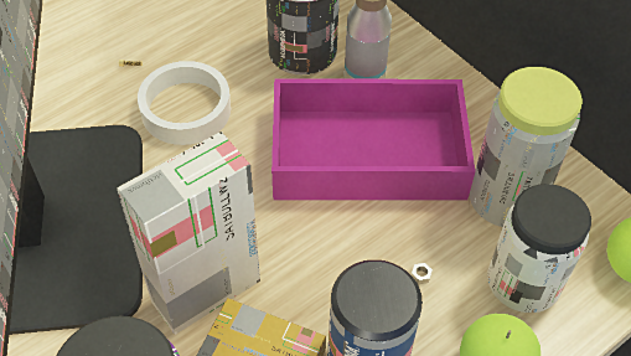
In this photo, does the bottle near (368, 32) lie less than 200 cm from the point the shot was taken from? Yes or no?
yes
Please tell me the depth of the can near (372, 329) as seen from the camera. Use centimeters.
Close to 58.9 cm.
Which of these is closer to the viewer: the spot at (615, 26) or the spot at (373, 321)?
That would be the spot at (373, 321).
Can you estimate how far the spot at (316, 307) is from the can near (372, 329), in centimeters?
Close to 15.2 cm.
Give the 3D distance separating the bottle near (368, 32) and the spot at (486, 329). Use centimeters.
Roughly 31.5 cm in a straight line.
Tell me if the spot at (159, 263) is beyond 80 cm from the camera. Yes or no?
no
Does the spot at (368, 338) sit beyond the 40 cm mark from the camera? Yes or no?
yes
